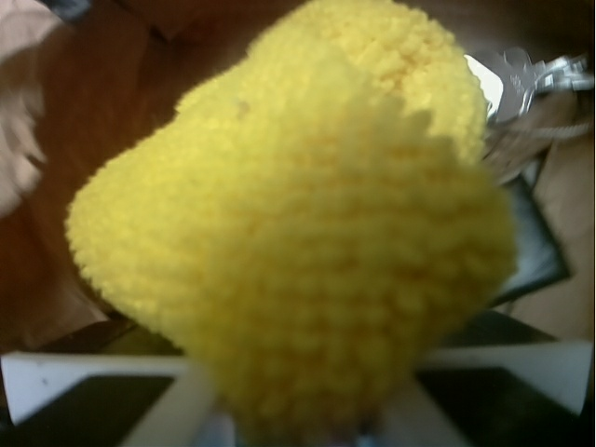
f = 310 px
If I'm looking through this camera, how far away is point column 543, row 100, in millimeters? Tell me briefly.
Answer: From the lens, point column 543, row 100 is about 122 mm away.
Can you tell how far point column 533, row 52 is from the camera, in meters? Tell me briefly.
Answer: From the lens, point column 533, row 52 is about 0.123 m away.
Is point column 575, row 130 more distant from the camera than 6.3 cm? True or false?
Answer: True
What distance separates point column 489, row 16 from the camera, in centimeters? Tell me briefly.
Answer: The camera is separated from point column 489, row 16 by 12.5 cm.
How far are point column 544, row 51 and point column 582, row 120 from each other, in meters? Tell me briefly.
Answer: Between point column 544, row 51 and point column 582, row 120, the distance is 0.035 m.
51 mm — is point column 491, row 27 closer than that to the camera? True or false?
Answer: False
